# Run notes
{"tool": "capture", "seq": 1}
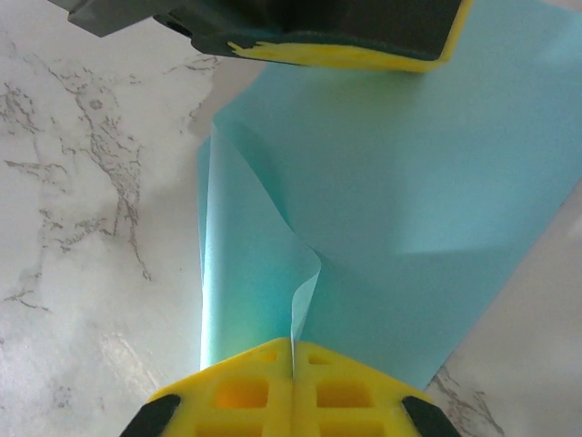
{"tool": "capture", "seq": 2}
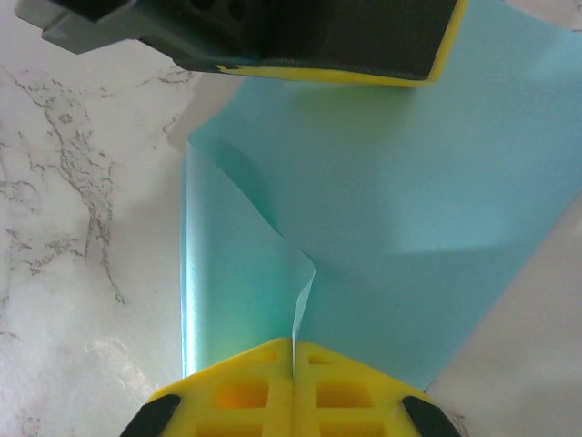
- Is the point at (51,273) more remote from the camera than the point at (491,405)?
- Yep
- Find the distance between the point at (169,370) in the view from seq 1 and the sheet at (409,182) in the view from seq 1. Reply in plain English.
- Measured point to point, the point at (169,370) in the view from seq 1 and the sheet at (409,182) in the view from seq 1 are 9.0cm apart.
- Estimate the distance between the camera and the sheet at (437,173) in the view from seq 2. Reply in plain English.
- The range from the camera to the sheet at (437,173) in the view from seq 2 is 10.2cm.
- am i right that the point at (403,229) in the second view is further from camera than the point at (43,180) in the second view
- Nope
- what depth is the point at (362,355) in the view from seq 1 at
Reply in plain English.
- Along the camera's viewing axis, the point at (362,355) in the view from seq 1 is 9.5cm out.
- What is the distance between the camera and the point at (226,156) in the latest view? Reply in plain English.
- Looking through the camera, the point at (226,156) in the latest view is about 11.5cm away.
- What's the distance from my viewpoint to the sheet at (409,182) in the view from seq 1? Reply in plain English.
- From the lens, the sheet at (409,182) in the view from seq 1 is about 10.5cm away.
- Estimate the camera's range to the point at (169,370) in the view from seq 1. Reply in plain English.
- The point at (169,370) in the view from seq 1 appears at a camera distance of 10.5cm.
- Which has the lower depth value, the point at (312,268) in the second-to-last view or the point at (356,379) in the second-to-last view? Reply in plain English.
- Of the point at (312,268) in the second-to-last view and the point at (356,379) in the second-to-last view, the shallower in depth is the point at (356,379) in the second-to-last view.
